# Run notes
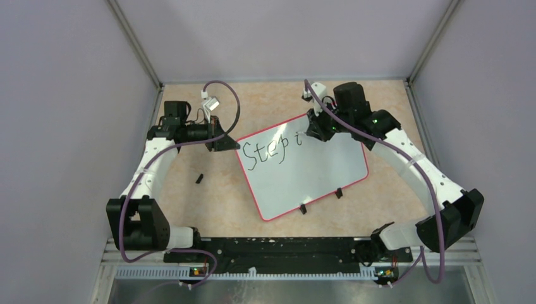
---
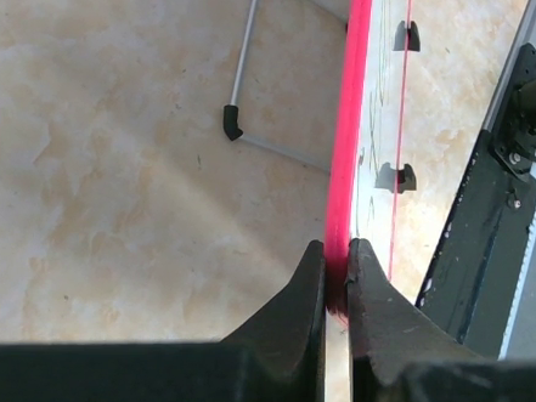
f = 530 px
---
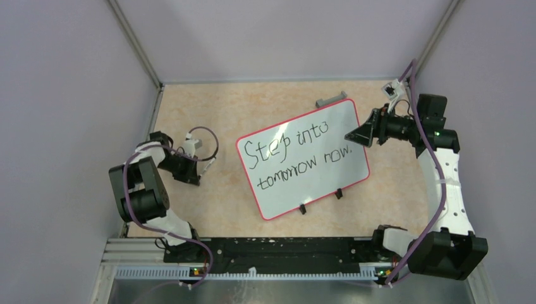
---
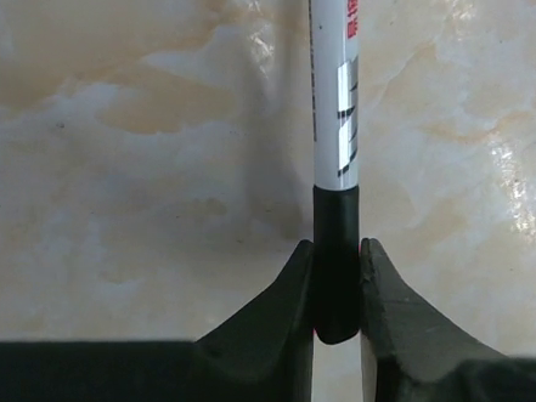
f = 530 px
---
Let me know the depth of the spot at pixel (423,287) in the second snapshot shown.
approx. 0.472 meters
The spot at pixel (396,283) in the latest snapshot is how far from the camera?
approx. 0.105 meters
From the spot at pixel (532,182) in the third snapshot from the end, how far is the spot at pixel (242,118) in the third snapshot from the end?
approx. 0.390 meters
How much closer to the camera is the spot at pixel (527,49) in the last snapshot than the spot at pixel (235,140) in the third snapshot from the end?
0.255 meters
